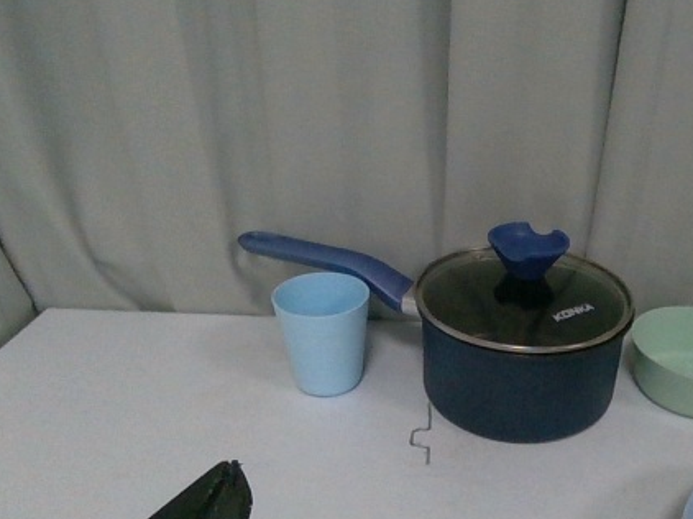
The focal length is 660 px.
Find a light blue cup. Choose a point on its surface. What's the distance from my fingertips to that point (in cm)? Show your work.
Where the fingertips would meet: at (498, 468), depth ~ 10.2 cm
Light blue cup: at (316, 352), depth ~ 51.9 cm
Ahead = object depth - fingertip depth = 51.9 - 10.2 = 41.7 cm
Right of the fingertips ~ -10.7 cm
Down from the fingertips ~ -0.4 cm
Straight-line distance = sqrt(ahead**2 + right**2 + down**2) = sqrt(41.7**2 + (-10.7)**2 + (-0.4)**2) = 43.1 cm
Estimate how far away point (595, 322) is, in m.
0.48
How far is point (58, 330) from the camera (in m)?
0.63
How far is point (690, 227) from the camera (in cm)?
56.7
